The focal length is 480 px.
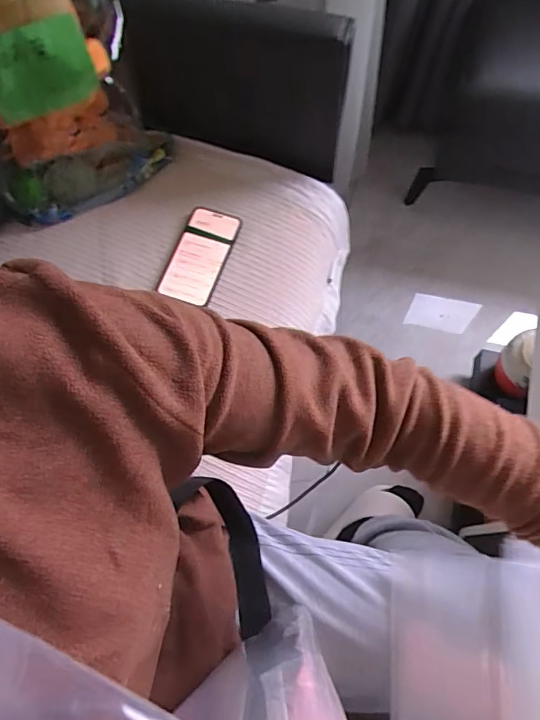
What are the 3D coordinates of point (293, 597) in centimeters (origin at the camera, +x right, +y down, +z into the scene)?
(2.4, 24.1, 48.9)

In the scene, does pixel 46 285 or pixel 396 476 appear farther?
pixel 396 476

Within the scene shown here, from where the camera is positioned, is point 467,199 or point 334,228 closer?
point 334,228

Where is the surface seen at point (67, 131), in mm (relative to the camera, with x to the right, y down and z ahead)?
(-309, -350, 737)

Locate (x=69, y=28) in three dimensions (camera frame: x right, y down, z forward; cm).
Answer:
(-25.5, -42.1, 61.3)

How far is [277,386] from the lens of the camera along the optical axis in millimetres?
291

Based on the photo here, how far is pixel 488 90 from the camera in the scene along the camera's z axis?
113.9 centimetres

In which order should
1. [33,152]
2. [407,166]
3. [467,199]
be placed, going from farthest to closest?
[407,166] > [467,199] > [33,152]

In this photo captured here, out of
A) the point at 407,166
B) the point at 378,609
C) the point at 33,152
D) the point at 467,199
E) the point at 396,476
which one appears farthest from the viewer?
the point at 407,166

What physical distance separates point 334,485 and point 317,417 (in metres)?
0.713

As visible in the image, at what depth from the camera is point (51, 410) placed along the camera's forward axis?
8.77 inches

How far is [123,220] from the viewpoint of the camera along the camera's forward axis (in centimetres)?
81.2

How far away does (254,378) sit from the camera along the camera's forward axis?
0.286 m

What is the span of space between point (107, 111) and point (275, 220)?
11.78 inches

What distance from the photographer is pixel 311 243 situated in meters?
0.786

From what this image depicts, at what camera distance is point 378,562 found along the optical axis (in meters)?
0.512

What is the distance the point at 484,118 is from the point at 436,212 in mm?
268

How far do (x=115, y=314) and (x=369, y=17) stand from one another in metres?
0.840

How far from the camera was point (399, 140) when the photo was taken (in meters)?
1.352

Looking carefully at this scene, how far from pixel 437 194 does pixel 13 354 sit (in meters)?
1.170

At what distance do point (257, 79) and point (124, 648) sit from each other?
822mm

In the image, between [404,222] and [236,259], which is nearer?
[236,259]

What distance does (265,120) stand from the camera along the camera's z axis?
0.913 m
